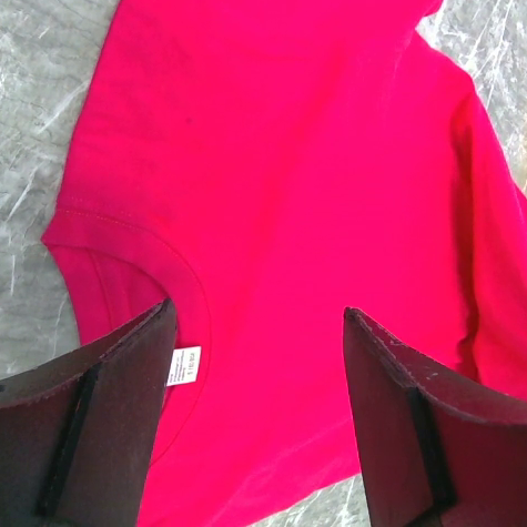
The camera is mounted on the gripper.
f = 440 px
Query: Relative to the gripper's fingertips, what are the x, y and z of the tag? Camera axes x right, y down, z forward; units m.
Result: -0.051, 0.044, 0.123
